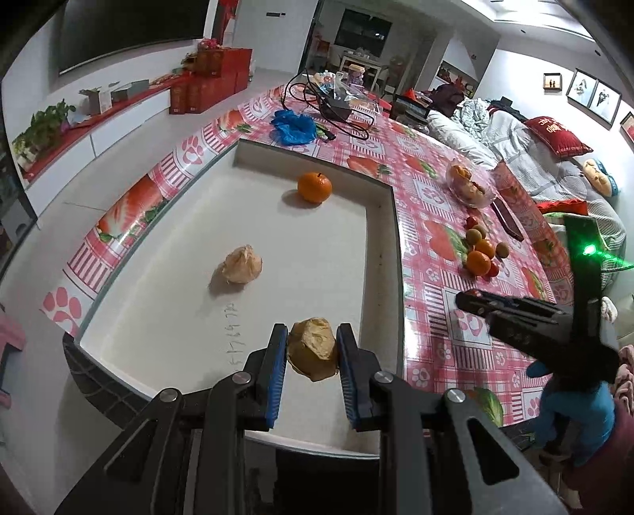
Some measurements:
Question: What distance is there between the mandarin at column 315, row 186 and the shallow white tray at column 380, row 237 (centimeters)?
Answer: 9.1 cm

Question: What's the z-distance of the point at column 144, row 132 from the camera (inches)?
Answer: 49.2 in

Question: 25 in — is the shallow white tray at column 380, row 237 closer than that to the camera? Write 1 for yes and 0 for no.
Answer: 1

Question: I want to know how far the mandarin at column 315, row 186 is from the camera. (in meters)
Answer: 0.248 m

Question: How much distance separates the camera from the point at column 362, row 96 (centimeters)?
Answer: 83.4 cm

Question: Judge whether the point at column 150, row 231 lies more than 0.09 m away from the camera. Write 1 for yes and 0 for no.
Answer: 1

